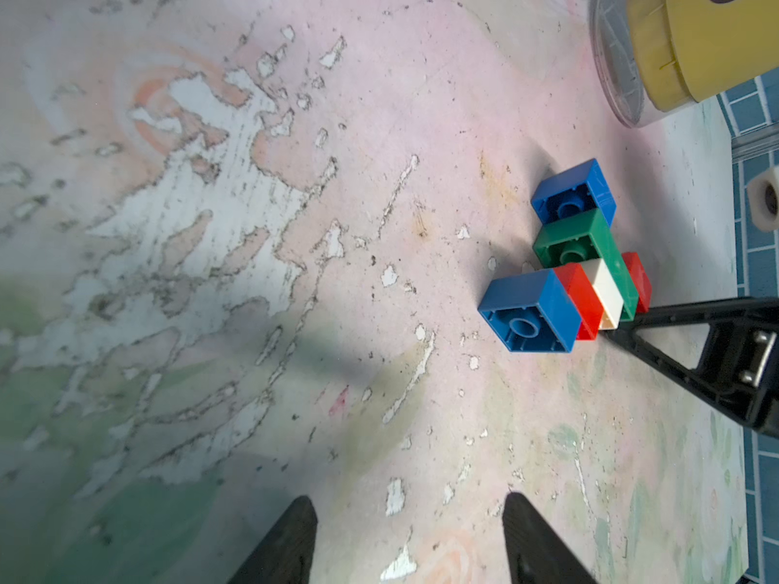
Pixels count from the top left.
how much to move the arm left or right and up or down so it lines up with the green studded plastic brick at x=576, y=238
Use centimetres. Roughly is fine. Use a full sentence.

Centering the claw on the green studded plastic brick at x=576, y=238 means moving it 9 centimeters to the right and 4 centimeters up.

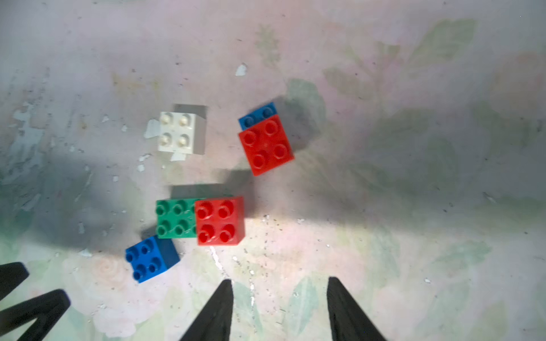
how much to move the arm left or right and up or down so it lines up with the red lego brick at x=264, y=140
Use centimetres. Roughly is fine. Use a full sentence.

Centering the claw on the red lego brick at x=264, y=140 means moving it 1 centimeter to the left and 5 centimeters up.

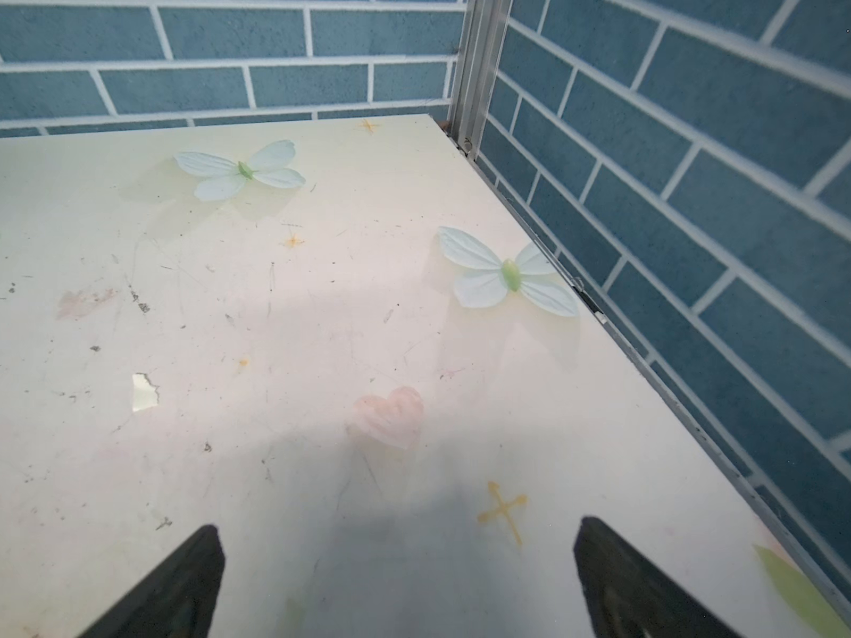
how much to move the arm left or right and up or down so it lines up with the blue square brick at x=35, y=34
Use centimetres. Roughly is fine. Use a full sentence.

Centering the claw on the blue square brick at x=35, y=34 means moving it 29 centimeters to the left and 16 centimeters up.

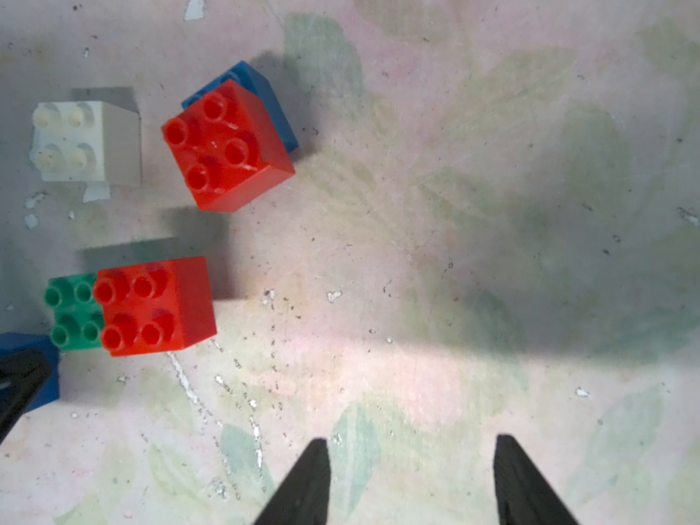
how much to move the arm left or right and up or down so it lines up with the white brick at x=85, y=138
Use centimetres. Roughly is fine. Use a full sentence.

Centering the claw on the white brick at x=85, y=138 means moving it 14 centimeters to the left and 6 centimeters up.

